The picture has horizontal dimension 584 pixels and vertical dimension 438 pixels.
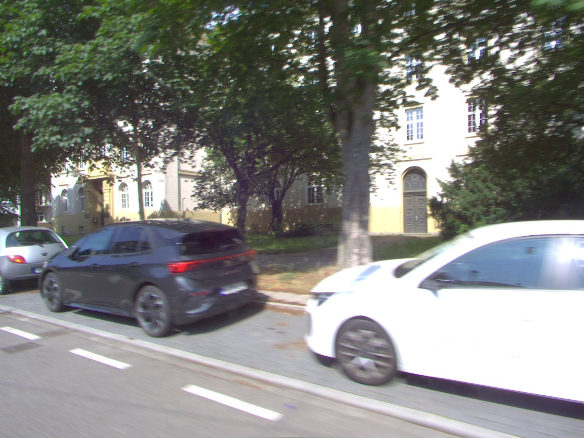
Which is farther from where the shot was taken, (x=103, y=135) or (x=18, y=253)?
(x=103, y=135)

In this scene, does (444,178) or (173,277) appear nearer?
(173,277)

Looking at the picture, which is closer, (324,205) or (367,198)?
(367,198)

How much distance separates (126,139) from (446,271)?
37.2 feet

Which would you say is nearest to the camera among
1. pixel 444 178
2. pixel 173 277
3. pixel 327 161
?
pixel 173 277

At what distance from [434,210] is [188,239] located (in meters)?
17.7

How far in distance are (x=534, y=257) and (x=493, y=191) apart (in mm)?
17765

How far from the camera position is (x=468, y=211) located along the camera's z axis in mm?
17520

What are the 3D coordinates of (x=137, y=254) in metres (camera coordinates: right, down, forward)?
(-2.21, 0.49, 5.10)

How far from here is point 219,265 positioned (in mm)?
4990

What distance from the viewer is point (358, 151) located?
735 cm

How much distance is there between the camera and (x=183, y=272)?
4698mm

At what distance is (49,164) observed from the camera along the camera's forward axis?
1905cm

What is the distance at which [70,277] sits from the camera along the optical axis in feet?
19.6

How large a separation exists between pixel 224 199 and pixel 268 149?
1072 centimetres

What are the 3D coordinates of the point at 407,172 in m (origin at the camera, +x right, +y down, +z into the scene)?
(8.20, -3.22, 25.58)

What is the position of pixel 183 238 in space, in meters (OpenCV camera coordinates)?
(-1.48, 0.26, 4.89)

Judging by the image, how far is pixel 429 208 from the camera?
24442 millimetres

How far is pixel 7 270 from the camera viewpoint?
7821 millimetres

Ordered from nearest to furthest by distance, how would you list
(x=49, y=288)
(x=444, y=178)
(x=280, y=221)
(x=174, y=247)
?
(x=174, y=247) → (x=49, y=288) → (x=444, y=178) → (x=280, y=221)

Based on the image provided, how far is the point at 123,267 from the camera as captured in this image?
5.13m

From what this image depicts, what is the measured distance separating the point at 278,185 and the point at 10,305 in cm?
2547

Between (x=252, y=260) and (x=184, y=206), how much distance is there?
26.9m
